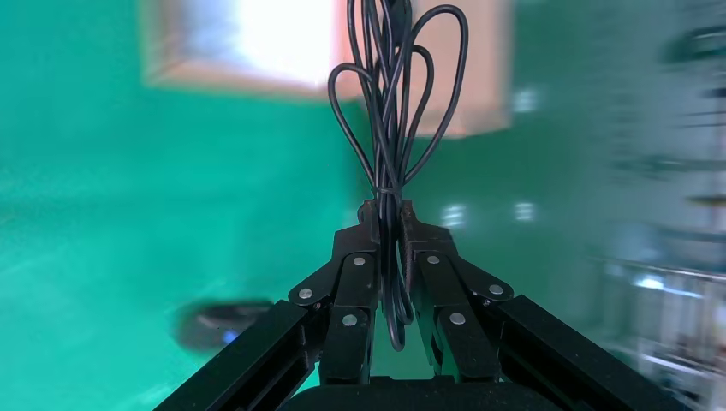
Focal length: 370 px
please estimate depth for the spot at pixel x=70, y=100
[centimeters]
Looks like 28 centimeters.
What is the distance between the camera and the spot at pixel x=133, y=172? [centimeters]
It's 31 centimeters away.
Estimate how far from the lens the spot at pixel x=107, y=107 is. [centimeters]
30 centimeters.
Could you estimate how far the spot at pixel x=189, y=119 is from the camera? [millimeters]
Depth: 344 millimeters.
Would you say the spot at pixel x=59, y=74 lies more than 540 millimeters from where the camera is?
No.
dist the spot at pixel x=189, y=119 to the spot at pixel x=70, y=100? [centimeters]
I'd say 9 centimeters.
